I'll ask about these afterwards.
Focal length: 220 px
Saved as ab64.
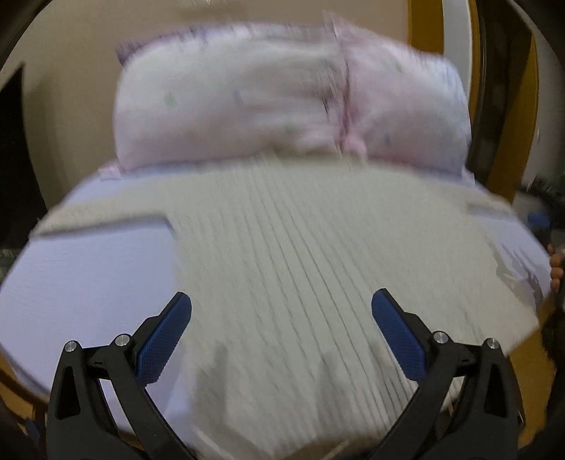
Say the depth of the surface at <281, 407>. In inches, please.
Its depth is about 4.4 inches.
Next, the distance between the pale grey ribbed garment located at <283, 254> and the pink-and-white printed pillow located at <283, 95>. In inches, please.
About 11.3 inches.
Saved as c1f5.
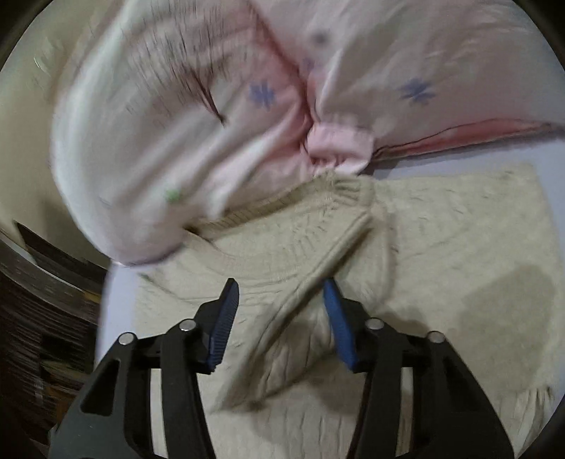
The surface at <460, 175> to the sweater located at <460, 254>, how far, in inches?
The distance is about 2.9 inches.
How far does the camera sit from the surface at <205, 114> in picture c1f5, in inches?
About 5.7 inches from the camera.
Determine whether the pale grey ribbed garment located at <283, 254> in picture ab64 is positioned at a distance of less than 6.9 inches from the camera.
no
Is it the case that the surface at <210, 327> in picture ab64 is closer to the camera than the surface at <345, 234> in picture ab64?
yes
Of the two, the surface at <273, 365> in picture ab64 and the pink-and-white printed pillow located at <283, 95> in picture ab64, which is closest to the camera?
Closer: the surface at <273, 365> in picture ab64
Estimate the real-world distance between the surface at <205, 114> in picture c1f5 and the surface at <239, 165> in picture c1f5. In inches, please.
2.0 inches or so.
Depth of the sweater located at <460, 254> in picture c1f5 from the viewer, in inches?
I'd estimate 4.3 inches.
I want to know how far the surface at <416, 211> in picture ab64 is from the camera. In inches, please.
About 12.4 inches from the camera.
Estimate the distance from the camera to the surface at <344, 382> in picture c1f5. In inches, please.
I'd say 3.9 inches.
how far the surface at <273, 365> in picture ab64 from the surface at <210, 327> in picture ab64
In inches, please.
Looks like 2.3 inches.
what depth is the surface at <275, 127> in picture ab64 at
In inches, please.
Approximately 13.8 inches.
